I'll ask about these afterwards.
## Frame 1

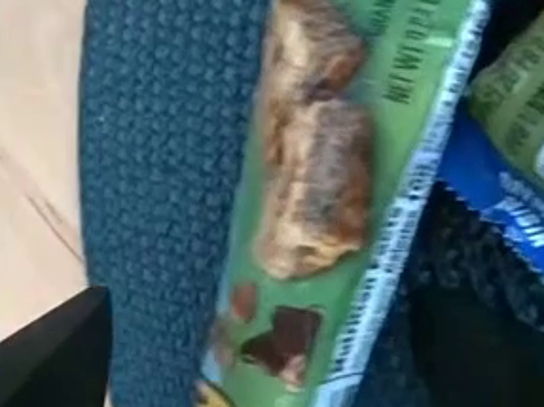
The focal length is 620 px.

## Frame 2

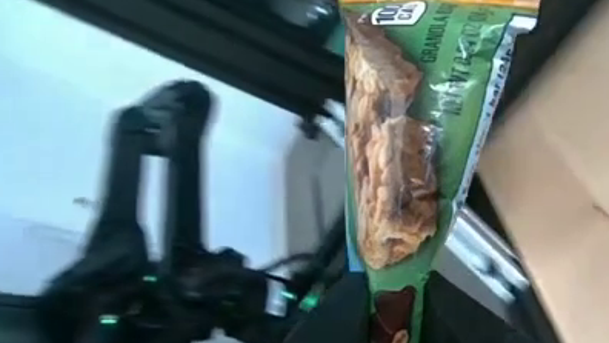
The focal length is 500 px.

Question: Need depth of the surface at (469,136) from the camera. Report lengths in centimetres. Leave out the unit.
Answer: 9.0

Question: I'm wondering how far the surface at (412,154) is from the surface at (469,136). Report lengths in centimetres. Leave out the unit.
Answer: 1.1

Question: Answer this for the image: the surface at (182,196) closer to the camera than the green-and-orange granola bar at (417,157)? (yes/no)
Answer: no

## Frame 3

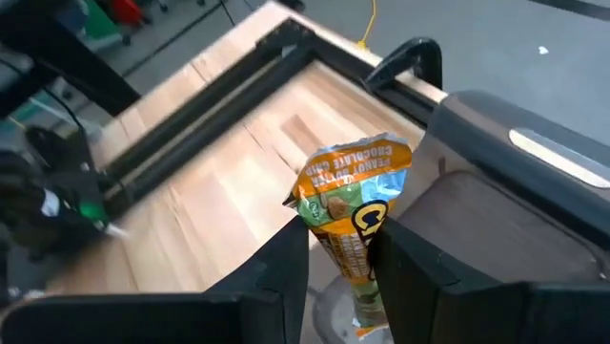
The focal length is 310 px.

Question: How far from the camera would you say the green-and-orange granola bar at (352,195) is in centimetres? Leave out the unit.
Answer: 8.4

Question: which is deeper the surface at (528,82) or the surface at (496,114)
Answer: surface at (528,82)

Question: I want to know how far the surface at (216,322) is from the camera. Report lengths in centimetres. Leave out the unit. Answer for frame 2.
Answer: 44.4

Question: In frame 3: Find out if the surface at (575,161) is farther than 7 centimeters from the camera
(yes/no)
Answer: yes

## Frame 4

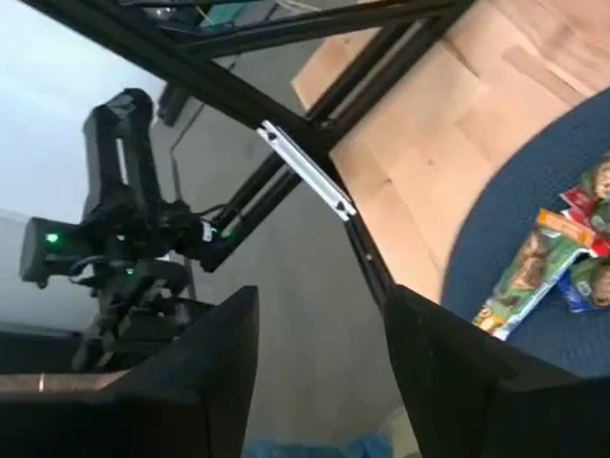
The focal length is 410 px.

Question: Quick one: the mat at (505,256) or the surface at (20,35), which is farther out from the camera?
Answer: surface at (20,35)

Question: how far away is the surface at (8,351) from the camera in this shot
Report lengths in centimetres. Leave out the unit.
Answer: 132.6

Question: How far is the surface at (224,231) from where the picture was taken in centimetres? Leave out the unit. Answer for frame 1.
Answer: 13.4

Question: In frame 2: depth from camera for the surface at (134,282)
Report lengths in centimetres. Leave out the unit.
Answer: 40.9

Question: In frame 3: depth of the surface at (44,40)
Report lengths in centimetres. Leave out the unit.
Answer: 56.3

